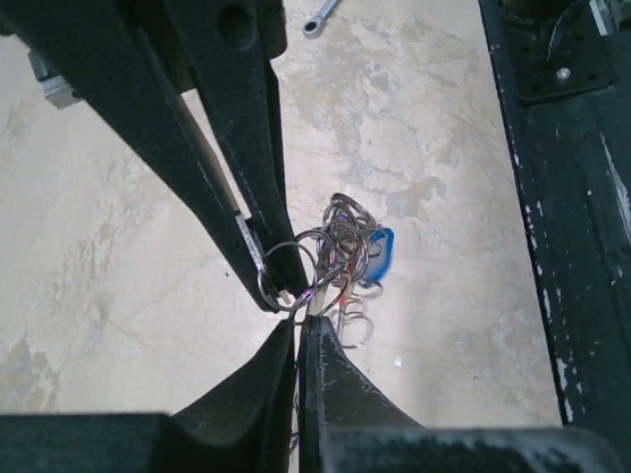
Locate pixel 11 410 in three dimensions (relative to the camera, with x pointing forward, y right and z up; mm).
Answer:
(415, -257, -147)

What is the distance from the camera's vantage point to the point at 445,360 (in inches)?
12.69

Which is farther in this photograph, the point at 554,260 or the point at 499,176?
the point at 499,176

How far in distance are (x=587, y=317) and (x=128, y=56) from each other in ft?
1.00

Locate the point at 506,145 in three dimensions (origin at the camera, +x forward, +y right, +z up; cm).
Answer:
(37.4, 14.9, 7.0)

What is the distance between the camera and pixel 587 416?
0.28m

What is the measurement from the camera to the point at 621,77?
0.36m

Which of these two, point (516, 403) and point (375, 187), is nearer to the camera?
point (516, 403)

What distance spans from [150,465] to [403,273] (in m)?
0.33

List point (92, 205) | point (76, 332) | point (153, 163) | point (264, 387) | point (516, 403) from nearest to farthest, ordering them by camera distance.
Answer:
point (264, 387), point (153, 163), point (516, 403), point (76, 332), point (92, 205)

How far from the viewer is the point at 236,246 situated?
13.0 cm

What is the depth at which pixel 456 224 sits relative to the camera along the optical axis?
0.36 m

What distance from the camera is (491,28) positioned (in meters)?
0.42

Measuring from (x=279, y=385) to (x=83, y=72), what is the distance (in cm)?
7.3

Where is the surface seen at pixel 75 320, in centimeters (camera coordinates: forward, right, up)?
(43.4, -21.1, -7.4)

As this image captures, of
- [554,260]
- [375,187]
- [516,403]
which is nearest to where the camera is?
[516,403]

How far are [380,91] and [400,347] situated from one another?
22.9 centimetres

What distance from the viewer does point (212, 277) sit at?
1.337ft

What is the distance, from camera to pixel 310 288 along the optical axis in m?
0.15

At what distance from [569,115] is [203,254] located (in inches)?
12.29

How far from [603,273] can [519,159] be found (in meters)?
0.10

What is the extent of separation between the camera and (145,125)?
0.11 m

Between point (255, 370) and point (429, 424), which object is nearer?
point (255, 370)
